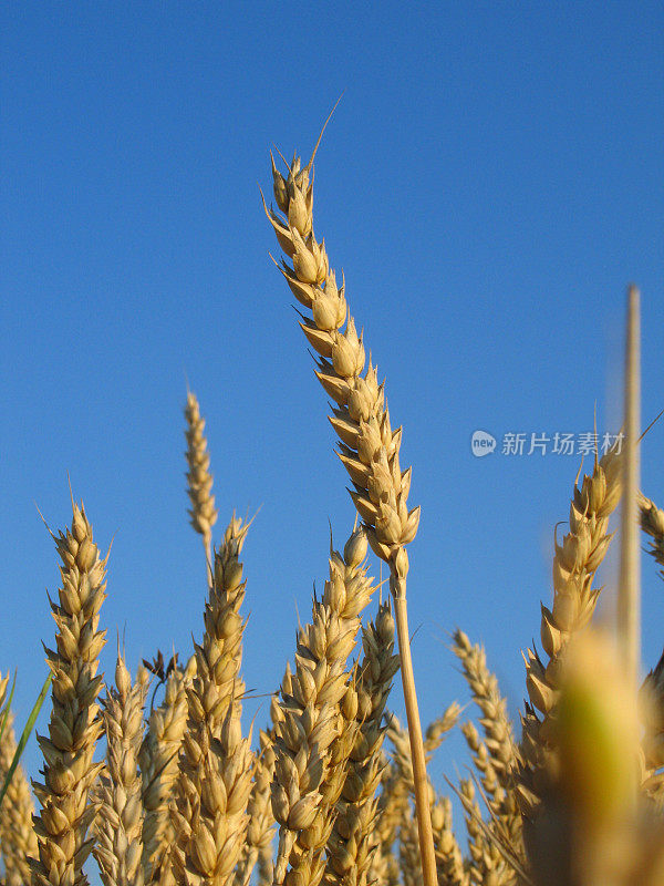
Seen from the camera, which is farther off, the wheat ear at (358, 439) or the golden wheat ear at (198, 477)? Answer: the golden wheat ear
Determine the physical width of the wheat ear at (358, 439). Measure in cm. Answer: about 1.3 centimetres
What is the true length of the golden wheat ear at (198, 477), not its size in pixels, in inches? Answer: about 4.1 inches
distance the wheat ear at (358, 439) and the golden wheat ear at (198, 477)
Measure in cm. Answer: about 39.6 centimetres
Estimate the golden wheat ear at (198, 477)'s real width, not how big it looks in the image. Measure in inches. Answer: about 0.5 inches
